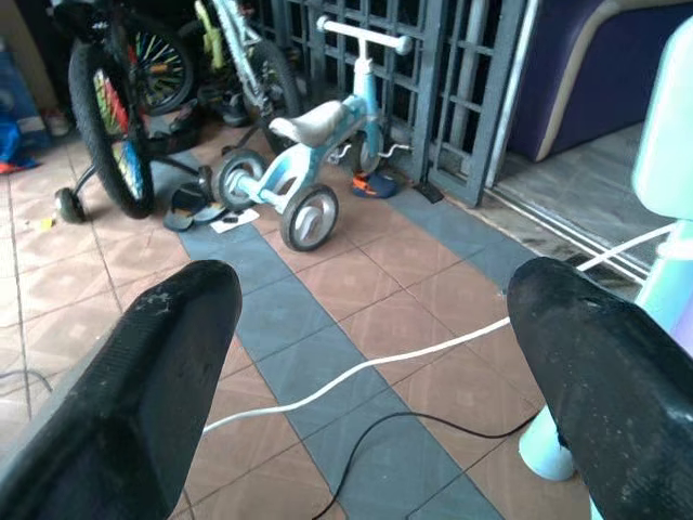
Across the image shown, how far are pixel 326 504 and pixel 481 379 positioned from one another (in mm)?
379

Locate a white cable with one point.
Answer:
[357, 367]

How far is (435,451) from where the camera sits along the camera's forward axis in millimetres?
767

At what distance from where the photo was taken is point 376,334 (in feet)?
3.173

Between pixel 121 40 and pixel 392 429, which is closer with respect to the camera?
pixel 392 429

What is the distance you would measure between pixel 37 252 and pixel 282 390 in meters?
0.822

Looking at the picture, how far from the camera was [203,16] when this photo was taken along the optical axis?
171.1 centimetres

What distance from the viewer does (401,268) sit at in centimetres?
112.7

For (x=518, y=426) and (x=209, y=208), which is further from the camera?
(x=209, y=208)

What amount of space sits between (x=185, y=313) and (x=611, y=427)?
70 mm

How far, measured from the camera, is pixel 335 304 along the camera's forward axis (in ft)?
3.385

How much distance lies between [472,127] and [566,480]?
38.10 inches

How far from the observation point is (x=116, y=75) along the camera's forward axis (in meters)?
1.203

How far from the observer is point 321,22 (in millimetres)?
1265

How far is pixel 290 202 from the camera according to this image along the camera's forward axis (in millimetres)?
1069

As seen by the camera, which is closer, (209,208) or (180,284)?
(180,284)

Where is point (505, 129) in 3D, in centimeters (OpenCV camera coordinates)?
(45.4, -38.6, 128.1)

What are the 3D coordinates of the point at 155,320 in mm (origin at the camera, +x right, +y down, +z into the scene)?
(-30, 9, 67)
